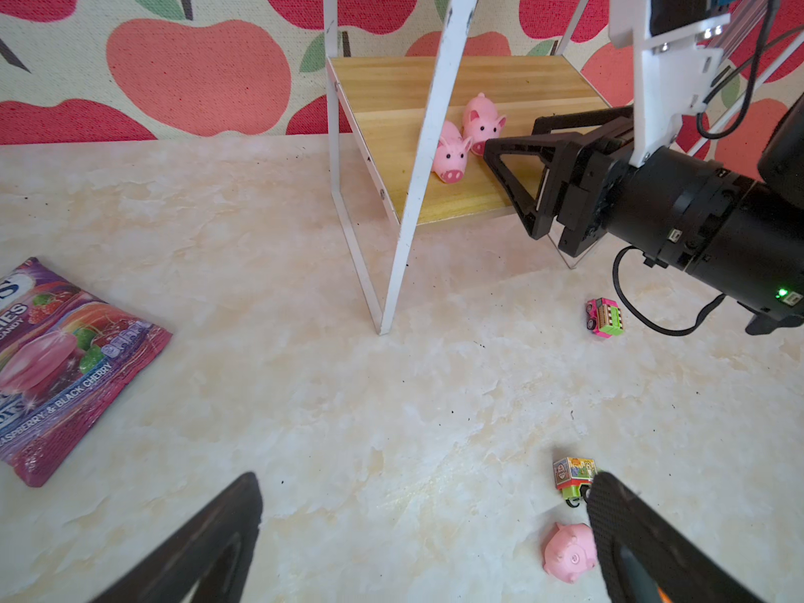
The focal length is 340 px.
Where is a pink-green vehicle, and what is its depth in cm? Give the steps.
Location: (603, 317)
Edges: (603, 297), (605, 337)
Size in pixels = sqrt((605 - 603)^2 + (337 - 297)^2) = 40 px
True size ≈ 4.6 cm
Depth = focal length * true size / size in pixels = 340 * 4.6 / 40 = 39.1 cm
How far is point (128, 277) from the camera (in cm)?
34.5
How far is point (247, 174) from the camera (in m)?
0.441
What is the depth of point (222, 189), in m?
0.423
